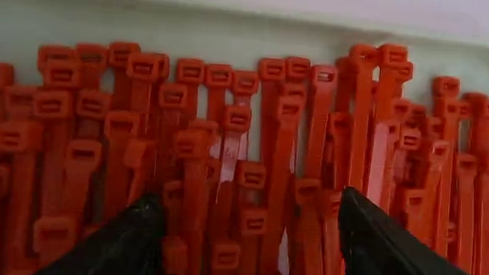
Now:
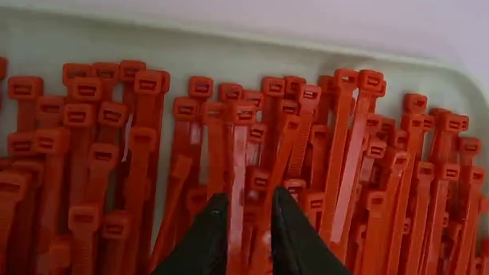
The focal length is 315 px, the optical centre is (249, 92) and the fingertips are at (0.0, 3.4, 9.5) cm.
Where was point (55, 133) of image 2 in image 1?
[22, 127]
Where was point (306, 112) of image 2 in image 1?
[322, 97]
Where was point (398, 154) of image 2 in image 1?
[437, 144]
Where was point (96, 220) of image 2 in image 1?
[72, 236]
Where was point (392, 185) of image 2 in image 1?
[432, 181]
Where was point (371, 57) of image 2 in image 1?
[391, 33]
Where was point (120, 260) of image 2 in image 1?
out of view
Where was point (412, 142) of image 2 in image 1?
[449, 131]
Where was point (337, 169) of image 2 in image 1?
[360, 164]
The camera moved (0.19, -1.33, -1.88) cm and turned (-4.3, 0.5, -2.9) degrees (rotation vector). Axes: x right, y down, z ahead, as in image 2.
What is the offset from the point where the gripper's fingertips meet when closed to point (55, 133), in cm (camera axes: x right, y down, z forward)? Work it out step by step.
Same point in image 1: (22, 127)
Lens distortion: small
Corrected for the turn = (22, 127) rotated by (4.3, -0.5, 2.9) degrees = (18, 92)
Parallax in y = 92 − 133 = -41 px
Pixels from centre = 92 − 92 = 0 px
Depth = (focal length × move down − pixels from centre × move ahead) / parallax = (315 × (-1.33) − 0 × (-1.88)) / (-41) = (-418.95 − 0) / (-41) = -418.95 / (-41) = 10.2 cm
Right of the camera = (x − centre x) × depth / focal length = (55 − 249) × 10.2 / 315 = -6.3 cm
Down from the camera = (y − centre y) × depth / focal length = (133 − 92) × 10.2 / 315 = 1.3 cm
From the fingertips = (right, down, depth) − fingertips = (-6.3, 1.3, 10.2) − (0.0, 3.4, 9.5) = (-6.3, -2.1, 0.7) cm
Between the fingers? no
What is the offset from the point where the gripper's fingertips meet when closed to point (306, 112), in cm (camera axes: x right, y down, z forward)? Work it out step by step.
Same point in image 1: (322, 97)
Lens distortion: small
Corrected for the turn = (322, 97) rotated by (4.3, -0.5, 2.9) degrees = (319, 77)
Parallax in y = 77 − 112 = -35 px
Pixels from centre = 77 − 92 = -15 px
Depth = (focal length × move down − pixels from centre × move ahead) / parallax = (315 × (-1.33) − (-15) × (-1.88)) / (-35) = (-418.95 − 28.2) / (-35) = -447.15 / (-35) = 12.8 cm
Right of the camera = (x − centre x) × depth / focal length = (306 − 249) × 12.8 / 315 = 2.3 cm
Down from the camera = (y − centre y) × depth / focal length = (112 − 92) × 12.8 / 315 = 0.8 cm
From the fingertips = (right, down, depth) − fingertips = (2.3, 0.8, 12.8) − (0.0, 3.4, 9.5) = (2.3, -2.6, 3.3) cm
Between the fingers? no
